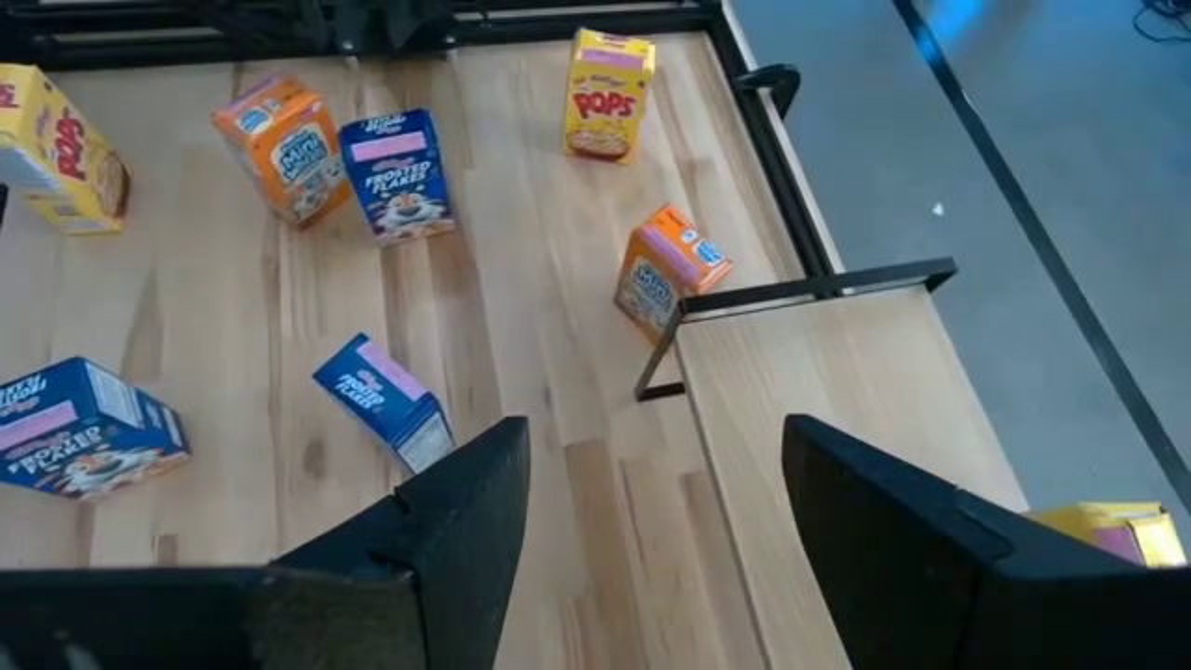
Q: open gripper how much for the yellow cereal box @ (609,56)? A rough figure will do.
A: 7 cm
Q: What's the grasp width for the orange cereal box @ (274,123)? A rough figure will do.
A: 8 cm
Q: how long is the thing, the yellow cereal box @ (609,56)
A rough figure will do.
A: 12 cm
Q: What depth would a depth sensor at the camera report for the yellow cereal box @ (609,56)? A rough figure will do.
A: 53 cm
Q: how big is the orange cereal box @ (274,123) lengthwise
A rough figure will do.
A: 13 cm
